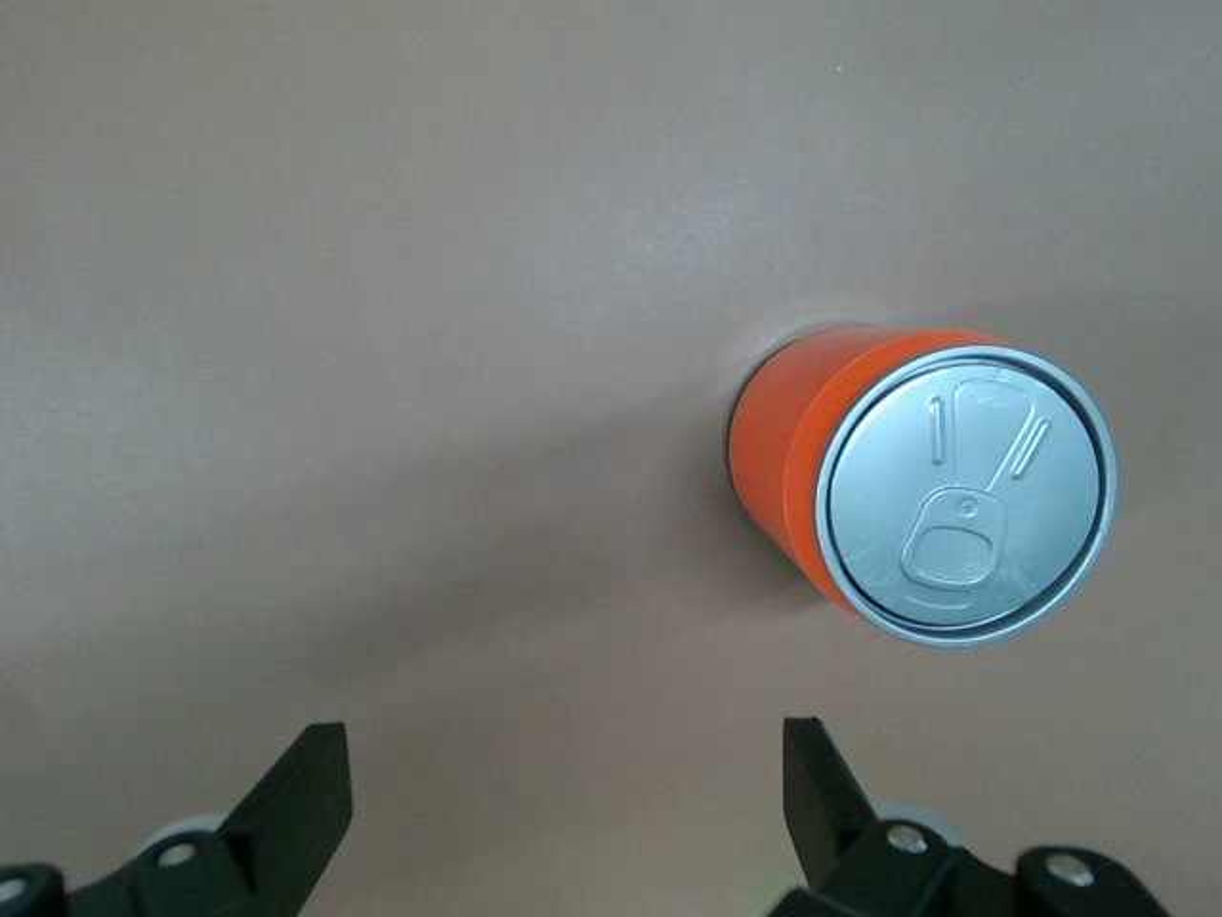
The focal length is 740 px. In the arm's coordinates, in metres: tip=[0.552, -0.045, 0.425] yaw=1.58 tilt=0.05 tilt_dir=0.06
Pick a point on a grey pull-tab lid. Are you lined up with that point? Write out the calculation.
Grey pull-tab lid: pixel (965, 488)
Spot straight below the gripper: (595, 448)
Error right in the image ≈ 0.201 m
Error up in the image ≈ 0.004 m
Image right, in the arm's axes = (cos(yaw), sin(yaw)) = (cos(1.58), sin(1.58)) = (-0.009, 1.000)
Image up, in the arm's axes = (-sin(yaw), cos(yaw)) = (-1.000, -0.009)
Move = error right × image right + error up × image up = 0.201 × (-0.009, 1.000) + 0.004 × (-1.000, -0.009) = (-0.006, 0.201) m
Goal = tip + move = (0.552, -0.045) + (-0.006, 0.201) = (0.546, 0.156) m
Distance to move = √((-0.006)² + 0.201²) = 0.201 m
Lined up (within 0.02 m)? 0.201 ≥ 0.02, so no
